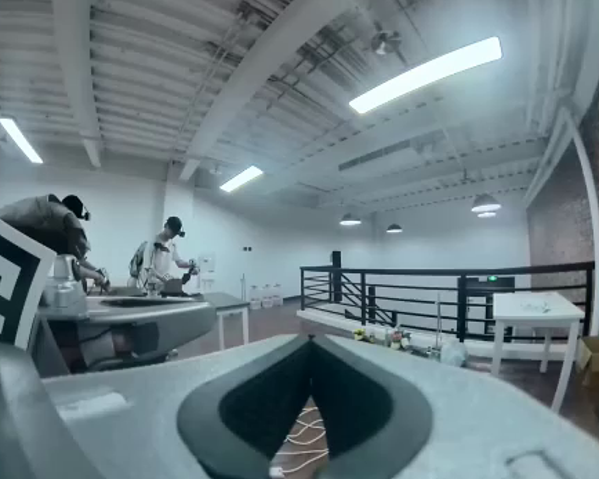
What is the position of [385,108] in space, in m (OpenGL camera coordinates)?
(1.063, 1.632, -2.192)

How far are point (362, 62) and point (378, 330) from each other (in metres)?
3.10

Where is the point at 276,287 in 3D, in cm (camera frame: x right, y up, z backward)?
(-55.5, -117.2, -500.0)

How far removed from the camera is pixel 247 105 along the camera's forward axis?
2194mm

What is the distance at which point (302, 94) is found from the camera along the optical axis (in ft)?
6.68

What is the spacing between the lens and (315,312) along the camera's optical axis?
3.79m

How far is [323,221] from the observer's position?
19.540 ft

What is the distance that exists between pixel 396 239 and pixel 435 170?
2.95m

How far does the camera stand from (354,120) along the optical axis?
2.50m

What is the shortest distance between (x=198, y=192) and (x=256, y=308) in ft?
9.19

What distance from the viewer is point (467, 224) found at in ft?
15.60

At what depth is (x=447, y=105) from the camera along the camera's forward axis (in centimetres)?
181.1

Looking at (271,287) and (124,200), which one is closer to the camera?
(124,200)

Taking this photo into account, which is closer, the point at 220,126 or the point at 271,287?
the point at 220,126

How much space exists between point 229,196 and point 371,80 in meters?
3.52

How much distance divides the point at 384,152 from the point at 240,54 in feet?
7.66

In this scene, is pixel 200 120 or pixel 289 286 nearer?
pixel 200 120

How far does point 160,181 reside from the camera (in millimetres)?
3461

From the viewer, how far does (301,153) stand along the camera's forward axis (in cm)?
349.8

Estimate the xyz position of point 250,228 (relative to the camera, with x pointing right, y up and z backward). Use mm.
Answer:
(-1107, 245, -4649)

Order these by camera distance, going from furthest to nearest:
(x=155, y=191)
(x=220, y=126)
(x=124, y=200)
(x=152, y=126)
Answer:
(x=155, y=191)
(x=124, y=200)
(x=152, y=126)
(x=220, y=126)

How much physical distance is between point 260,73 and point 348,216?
3976mm

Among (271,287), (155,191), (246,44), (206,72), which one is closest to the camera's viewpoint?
(246,44)
